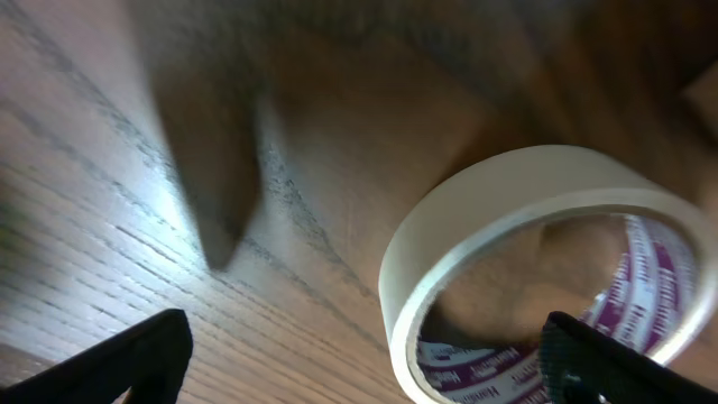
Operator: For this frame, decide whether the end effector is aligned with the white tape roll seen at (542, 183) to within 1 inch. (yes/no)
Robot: No
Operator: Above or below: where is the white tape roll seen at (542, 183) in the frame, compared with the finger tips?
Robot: Above
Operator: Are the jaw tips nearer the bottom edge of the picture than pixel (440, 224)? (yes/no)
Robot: Yes
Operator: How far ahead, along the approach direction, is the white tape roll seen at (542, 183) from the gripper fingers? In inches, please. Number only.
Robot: 0.3
